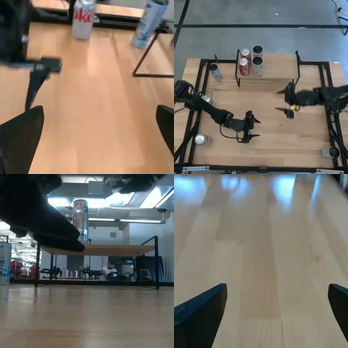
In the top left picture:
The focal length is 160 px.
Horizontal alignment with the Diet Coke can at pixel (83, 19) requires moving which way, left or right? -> left
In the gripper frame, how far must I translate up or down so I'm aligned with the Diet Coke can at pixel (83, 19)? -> 7.9 cm up
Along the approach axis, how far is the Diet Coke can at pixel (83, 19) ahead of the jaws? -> 41.6 cm
